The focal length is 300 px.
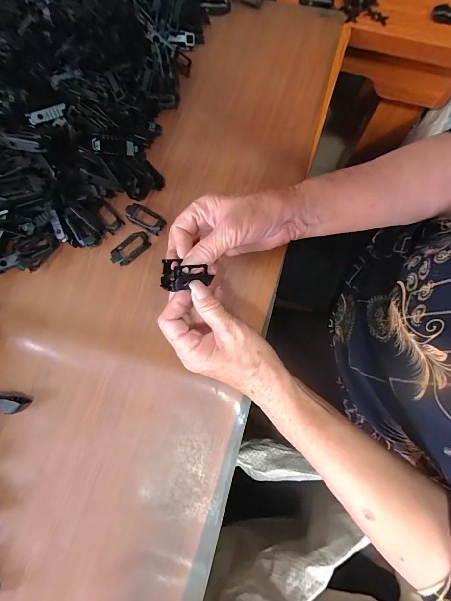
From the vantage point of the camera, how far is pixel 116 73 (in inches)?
14.53

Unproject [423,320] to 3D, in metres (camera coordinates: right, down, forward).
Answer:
(0.172, 0.018, 0.261)

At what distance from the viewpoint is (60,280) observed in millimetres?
363

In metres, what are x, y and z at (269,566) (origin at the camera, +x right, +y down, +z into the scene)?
(0.060, 0.361, 0.407)

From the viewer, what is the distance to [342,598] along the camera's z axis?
0.525 meters

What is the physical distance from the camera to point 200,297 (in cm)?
26.3

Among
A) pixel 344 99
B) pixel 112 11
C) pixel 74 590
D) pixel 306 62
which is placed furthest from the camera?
pixel 344 99

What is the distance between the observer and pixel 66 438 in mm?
331

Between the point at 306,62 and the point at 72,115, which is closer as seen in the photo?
the point at 72,115

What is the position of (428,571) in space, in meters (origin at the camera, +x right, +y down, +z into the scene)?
(0.151, 0.202, 0.224)

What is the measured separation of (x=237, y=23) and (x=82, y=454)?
608 mm

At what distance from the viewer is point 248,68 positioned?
0.435 m

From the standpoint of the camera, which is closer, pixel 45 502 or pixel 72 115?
pixel 45 502

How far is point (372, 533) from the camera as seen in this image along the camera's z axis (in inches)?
9.50

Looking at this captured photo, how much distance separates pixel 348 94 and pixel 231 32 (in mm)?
857

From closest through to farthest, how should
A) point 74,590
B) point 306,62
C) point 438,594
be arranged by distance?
point 438,594
point 74,590
point 306,62

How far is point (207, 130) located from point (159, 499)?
0.457 m

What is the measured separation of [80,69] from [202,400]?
42.4cm

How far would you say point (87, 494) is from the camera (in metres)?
0.324

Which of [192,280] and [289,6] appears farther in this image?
[289,6]

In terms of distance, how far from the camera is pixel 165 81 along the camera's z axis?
0.397 meters

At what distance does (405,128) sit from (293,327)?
1.544 feet

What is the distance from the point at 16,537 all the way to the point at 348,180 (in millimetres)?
492
